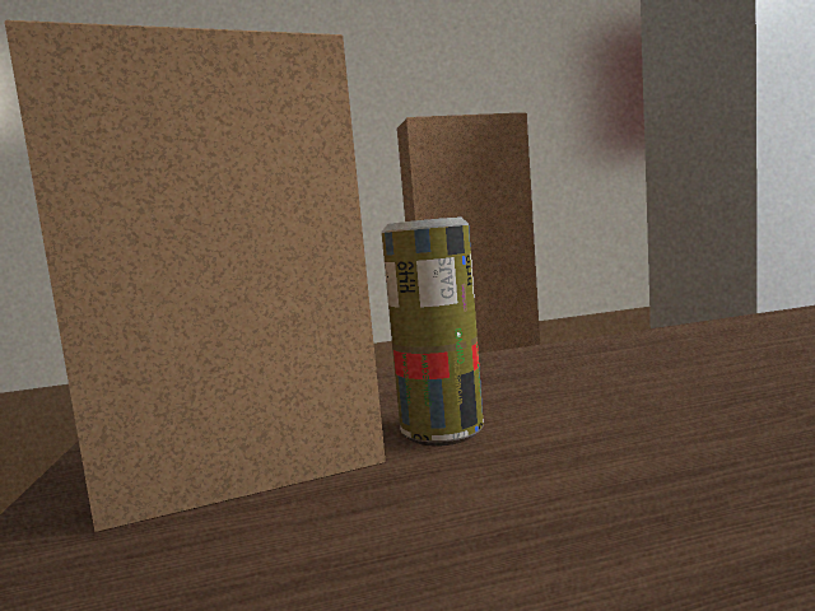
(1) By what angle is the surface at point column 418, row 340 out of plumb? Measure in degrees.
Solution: 0
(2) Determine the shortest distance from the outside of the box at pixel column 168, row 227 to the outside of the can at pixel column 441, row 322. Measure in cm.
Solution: 2.0
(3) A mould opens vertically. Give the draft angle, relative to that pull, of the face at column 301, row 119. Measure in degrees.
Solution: 0
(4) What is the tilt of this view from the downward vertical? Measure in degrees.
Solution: 83
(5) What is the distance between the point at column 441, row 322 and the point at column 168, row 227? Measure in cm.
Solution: 15.0
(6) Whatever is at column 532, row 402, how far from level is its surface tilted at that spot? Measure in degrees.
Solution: 0
